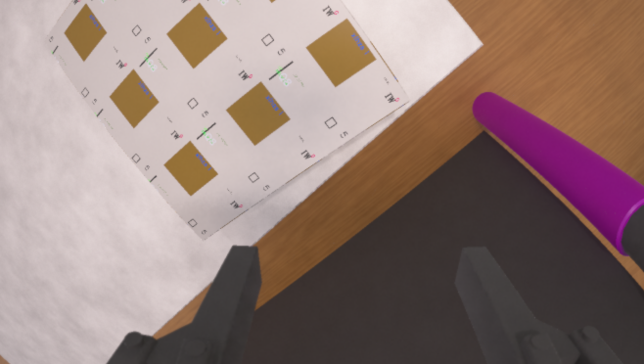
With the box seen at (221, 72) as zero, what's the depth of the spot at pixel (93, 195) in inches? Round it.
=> 5 inches
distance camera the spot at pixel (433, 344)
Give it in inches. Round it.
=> 22 inches
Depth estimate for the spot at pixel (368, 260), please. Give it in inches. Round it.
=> 36 inches
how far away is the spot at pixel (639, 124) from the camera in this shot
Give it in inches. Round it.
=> 34 inches
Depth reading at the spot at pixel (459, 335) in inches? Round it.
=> 20 inches
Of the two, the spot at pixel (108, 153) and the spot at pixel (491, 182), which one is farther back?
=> The spot at pixel (491, 182)
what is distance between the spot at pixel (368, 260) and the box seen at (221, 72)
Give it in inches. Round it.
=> 29 inches
